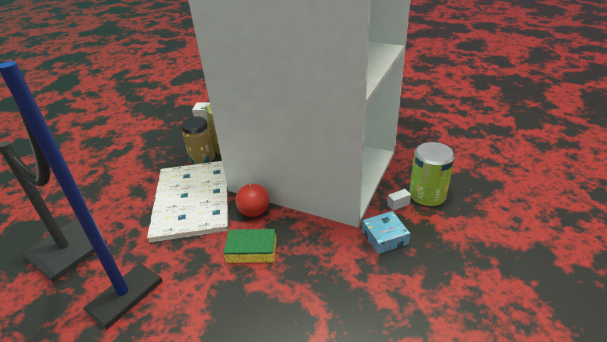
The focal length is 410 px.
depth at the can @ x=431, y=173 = 76.8 centimeters
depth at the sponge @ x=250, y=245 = 72.2 centimeters
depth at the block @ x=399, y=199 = 80.6 centimeters
